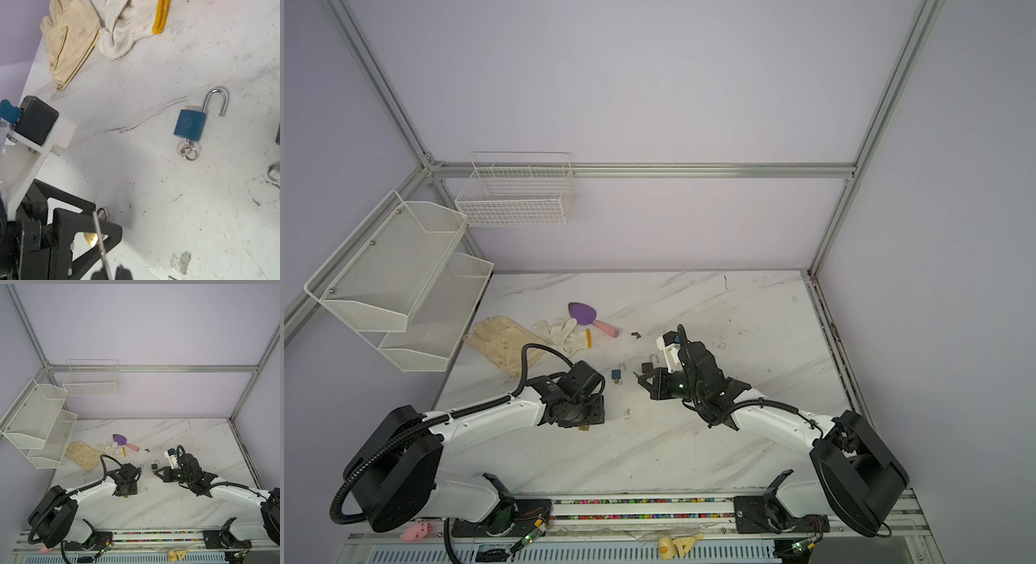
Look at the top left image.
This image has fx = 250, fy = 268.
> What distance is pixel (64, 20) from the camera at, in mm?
486 mm
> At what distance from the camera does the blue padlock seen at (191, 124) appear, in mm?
236 mm
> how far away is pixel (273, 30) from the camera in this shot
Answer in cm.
22.2 cm
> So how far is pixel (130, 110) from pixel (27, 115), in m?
0.149 m
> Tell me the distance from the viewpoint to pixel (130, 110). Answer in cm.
30.7 cm
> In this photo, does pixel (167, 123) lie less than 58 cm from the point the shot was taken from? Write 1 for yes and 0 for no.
1
